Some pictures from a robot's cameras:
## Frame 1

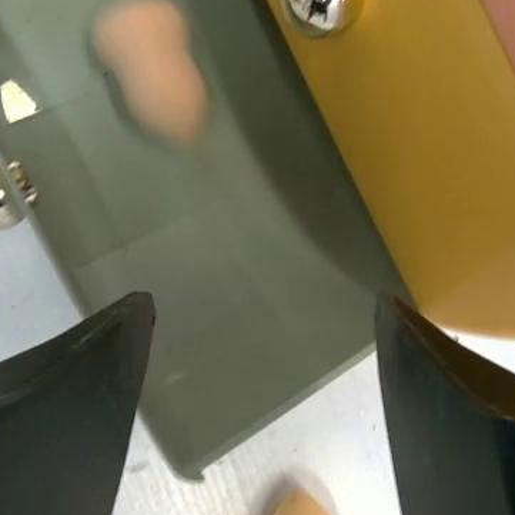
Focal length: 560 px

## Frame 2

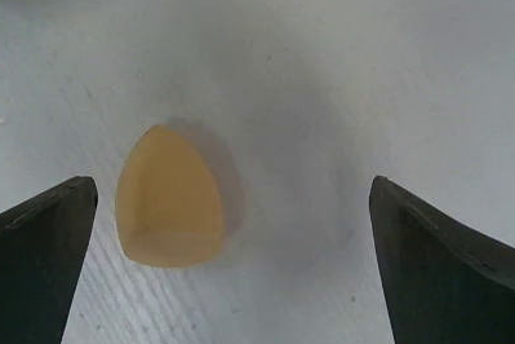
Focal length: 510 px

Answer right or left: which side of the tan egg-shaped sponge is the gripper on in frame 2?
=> right
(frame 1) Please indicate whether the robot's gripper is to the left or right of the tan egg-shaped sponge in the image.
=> right
